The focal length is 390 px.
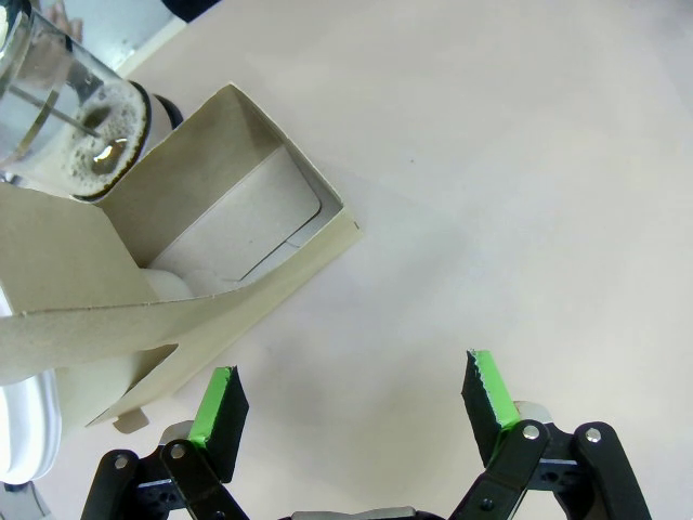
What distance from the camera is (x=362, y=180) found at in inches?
9.81

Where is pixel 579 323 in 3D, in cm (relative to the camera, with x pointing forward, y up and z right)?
(22.4, -3.8, 15.3)

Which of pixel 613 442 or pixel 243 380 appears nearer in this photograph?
pixel 613 442

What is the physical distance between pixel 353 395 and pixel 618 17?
0.380 meters

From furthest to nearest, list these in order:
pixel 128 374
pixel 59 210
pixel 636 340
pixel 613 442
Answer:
1. pixel 636 340
2. pixel 128 374
3. pixel 59 210
4. pixel 613 442

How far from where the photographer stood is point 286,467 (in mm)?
241

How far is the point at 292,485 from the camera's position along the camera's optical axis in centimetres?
23.9

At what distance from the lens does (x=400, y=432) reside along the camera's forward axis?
0.234 meters

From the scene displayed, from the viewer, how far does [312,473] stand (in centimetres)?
23.9

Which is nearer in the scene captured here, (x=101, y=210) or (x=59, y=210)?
(x=59, y=210)

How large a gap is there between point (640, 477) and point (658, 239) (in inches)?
7.12

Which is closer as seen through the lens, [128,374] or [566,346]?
[128,374]

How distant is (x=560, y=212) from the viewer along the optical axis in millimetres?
231

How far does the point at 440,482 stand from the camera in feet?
0.748

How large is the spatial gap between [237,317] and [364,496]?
5.84 inches

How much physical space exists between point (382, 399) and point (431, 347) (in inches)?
1.77

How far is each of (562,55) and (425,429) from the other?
11.35 inches

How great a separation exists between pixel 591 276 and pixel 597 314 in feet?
0.084

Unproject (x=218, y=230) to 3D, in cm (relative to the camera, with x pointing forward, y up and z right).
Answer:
(25.9, 2.4, -8.8)

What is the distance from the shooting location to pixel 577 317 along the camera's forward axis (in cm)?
22.5

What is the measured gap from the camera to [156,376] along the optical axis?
184 mm

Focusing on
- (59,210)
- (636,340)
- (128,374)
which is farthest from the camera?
(636,340)

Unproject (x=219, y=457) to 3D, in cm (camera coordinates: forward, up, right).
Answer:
(9.9, -5.5, -3.6)
